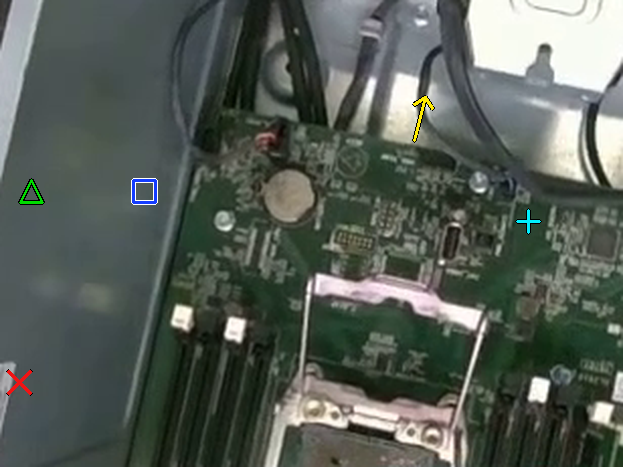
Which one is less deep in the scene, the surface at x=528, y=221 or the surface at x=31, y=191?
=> Pretty sure it's the surface at x=31, y=191.
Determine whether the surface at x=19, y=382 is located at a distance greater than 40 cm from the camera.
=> No
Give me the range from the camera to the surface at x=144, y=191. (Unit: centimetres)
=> The depth is 28.8 cm.
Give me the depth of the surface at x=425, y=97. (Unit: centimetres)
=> The depth is 33.1 cm.
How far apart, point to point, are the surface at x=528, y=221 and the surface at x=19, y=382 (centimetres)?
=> That's roughly 18.8 cm.
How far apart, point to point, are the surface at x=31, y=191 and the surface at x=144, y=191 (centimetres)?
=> Estimated: 8.8 cm.
